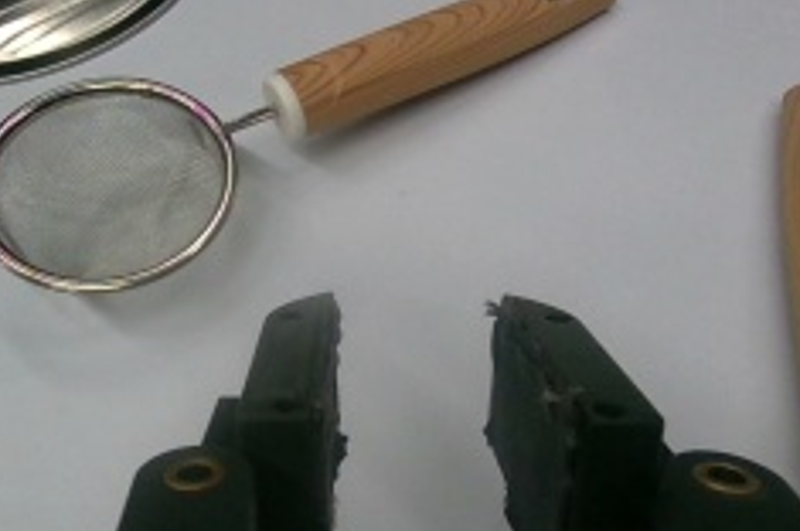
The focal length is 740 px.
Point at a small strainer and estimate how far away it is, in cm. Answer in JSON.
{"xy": [100, 182], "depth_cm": 23.0}
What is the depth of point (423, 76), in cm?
21.8
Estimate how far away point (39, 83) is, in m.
0.264
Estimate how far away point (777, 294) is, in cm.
18.2
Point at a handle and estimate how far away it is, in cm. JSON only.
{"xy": [427, 52], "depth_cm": 21.6}
